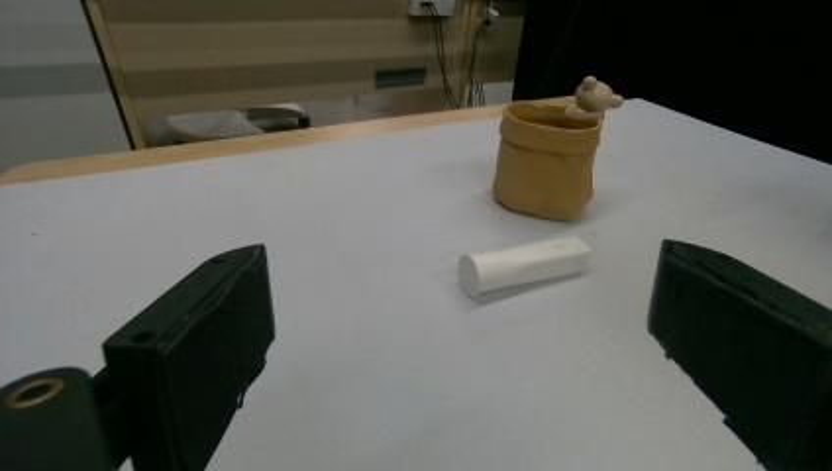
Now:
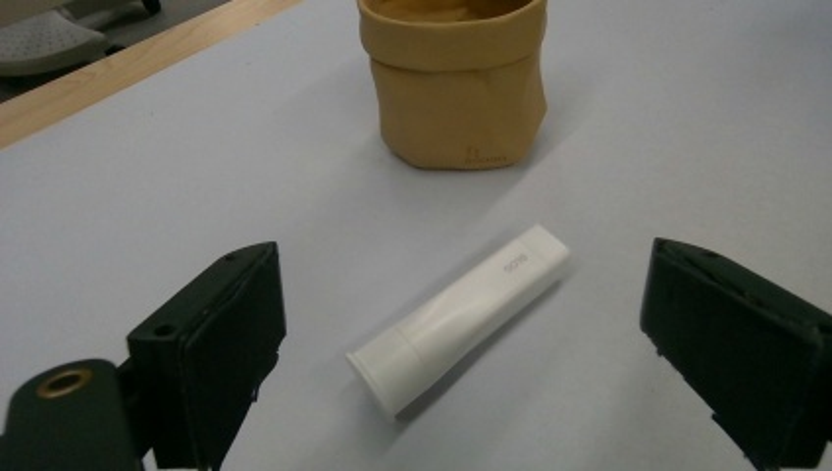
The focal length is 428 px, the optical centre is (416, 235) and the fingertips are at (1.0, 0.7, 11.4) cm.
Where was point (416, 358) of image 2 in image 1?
[500, 266]
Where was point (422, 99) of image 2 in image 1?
[524, 164]
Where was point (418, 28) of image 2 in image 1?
[532, 126]
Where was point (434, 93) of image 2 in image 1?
[531, 162]
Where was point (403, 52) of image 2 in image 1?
[520, 136]
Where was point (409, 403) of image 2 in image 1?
[488, 289]
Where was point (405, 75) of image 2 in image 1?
[517, 150]
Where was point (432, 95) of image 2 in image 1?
[530, 163]
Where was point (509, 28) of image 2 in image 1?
[579, 136]
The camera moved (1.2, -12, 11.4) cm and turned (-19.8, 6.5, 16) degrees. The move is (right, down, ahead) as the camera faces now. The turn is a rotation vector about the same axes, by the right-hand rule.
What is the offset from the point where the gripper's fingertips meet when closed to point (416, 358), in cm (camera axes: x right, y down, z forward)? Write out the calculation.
Match in image 1: (500, 266)
Lens distortion: small
Corrected for the turn = (500, 266) rotated by (19.8, -6.5, -16) degrees = (437, 99)
Parallax in y = 99 − 358 = -259 px
Pixels from centre = 99 − 235 = -136 px
Depth = (focal length × move down − pixels from centre × move ahead) ÷ parallax = (428 × (-12) − (-136) × 11.4) ÷ (-259) = (-5136 − (-1550.4)) ÷ (-259) = -3585.6 ÷ (-259) = 13.8 cm
Right of the camera = (x − centre x) × depth ÷ focal length = (416 − 416) × 13.8 ÷ 428 = 0.0 cm
Down from the camera = (y − centre y) × depth ÷ focal length = (358 − 235) × 13.8 ÷ 428 = 4.0 cm
From the fingertips = (right, down, depth) − fingertips = (0.0, 4.0, 13.8) − (1.0, 0.7, 11.4) = (-1.0, 3.3, 2.4) cm
Between the fingers? no
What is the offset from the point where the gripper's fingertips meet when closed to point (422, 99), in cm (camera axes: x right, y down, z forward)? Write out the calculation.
Match in image 1: (524, 164)
Lens distortion: small
Corrected for the turn = (524, 164) rotated by (19.8, -6.5, -16) degrees = (436, -24)
Parallax in y = -24 − 99 = -123 px
Pixels from centre = -24 − 235 = -259 px
Depth = (focal length × move down − pixels from centre × move ahead) ÷ parallax = (428 × (-12) − (-259) × 11.4) ÷ (-123) = (-5136 − (-2952.6)) ÷ (-123) = -2183.4 ÷ (-123) = 17.8 cm
Right of the camera = (x − centre x) × depth ÷ focal length = (422 − 416) × 17.8 ÷ 428 = 0.2 cm
Down from the camera = (y − centre y) × depth ÷ focal length = (99 − 235) × 17.8 ÷ 428 = -5.7 cm
From the fingertips = (right, down, depth) − fingertips = (0.2, -5.7, 17.8) − (1.0, 0.7, 11.4) = (-0.8, -6.4, 6.4) cm
Between the fingers? no
